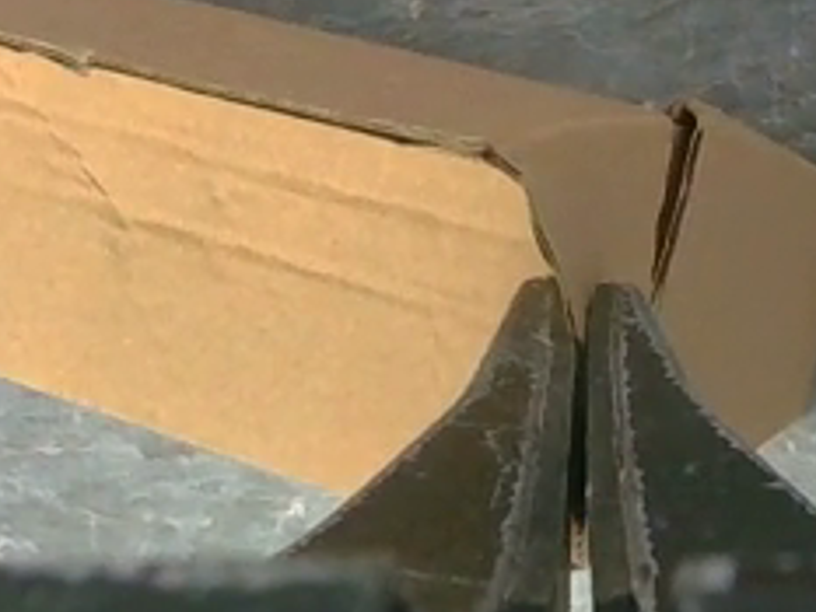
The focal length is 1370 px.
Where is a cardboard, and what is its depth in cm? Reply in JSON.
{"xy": [239, 232], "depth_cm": 19.1}
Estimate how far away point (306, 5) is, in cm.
39.7
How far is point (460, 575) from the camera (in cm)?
7.5
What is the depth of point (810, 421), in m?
0.344
